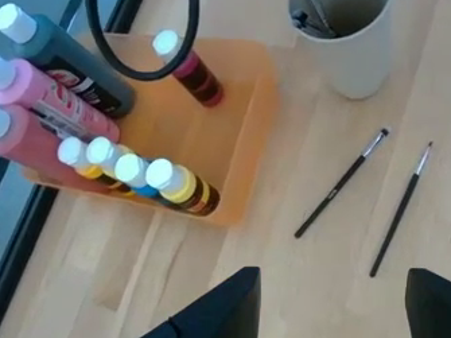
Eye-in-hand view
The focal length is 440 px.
Turned a quarter turn clockwise, would the cup sit above the magenta paint bottle at pixel (23, 86) in the picture? No.
Which direction, right or left, do you sweep the magenta paint bottle at pixel (23, 86) to get it closer to the gripper, as the camera sees it? Right.
